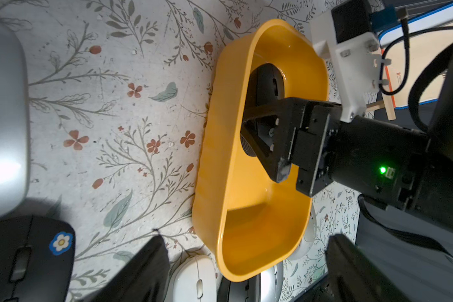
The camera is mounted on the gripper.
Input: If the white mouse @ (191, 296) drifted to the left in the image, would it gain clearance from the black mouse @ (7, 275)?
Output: no
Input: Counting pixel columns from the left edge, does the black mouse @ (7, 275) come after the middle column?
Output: no
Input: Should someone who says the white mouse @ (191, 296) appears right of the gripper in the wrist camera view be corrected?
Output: yes
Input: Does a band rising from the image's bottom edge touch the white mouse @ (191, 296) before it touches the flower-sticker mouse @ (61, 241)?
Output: yes
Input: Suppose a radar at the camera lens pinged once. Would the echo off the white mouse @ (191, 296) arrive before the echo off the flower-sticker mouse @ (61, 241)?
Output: no
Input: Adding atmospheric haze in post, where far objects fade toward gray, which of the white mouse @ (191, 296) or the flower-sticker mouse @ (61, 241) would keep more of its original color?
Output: the flower-sticker mouse
